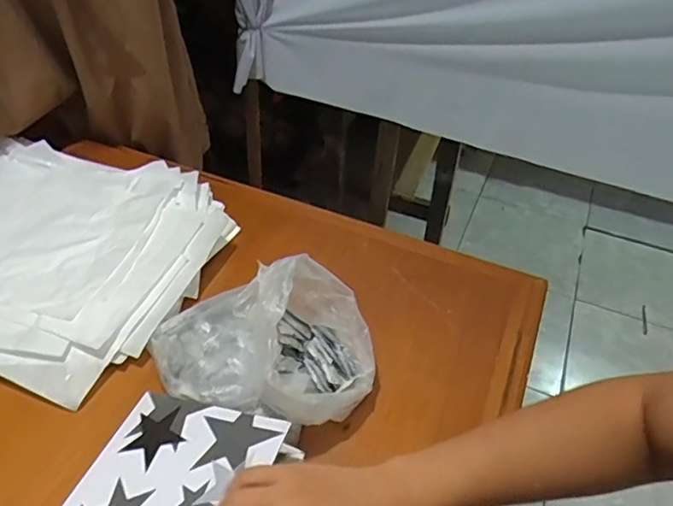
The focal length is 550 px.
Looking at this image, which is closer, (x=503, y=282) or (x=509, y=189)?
(x=503, y=282)

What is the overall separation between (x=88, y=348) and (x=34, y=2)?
1.656ft

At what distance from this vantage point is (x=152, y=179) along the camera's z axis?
30.28 inches

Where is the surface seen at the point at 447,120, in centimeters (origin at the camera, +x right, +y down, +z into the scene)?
(21.6, -25.8, 106.4)

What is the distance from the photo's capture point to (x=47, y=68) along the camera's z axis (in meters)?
0.795

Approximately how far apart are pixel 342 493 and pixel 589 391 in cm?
18.2

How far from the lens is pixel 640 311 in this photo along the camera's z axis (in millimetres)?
1589

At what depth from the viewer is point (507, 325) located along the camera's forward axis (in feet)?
2.179

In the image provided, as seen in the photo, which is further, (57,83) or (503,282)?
(57,83)

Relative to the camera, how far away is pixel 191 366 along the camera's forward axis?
53.0 cm

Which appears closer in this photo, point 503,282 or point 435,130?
point 503,282

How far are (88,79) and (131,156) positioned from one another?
12.8cm

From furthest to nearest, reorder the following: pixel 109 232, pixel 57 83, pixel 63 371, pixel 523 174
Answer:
1. pixel 523 174
2. pixel 57 83
3. pixel 109 232
4. pixel 63 371

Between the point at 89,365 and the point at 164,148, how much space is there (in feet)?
1.471

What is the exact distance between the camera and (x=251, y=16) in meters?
1.013

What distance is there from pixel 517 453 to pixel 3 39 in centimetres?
79.2

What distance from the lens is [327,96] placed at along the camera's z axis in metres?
1.127

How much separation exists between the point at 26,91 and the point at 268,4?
44.4 cm

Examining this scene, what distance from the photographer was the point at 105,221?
2.364ft

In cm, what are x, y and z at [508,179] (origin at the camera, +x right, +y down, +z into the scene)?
(64.2, -27.2, 204.3)

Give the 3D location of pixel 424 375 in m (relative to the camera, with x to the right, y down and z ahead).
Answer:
(0.102, 0.143, 0.639)

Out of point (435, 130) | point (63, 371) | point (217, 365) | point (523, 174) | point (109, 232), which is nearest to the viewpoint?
point (217, 365)

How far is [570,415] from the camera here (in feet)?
1.201
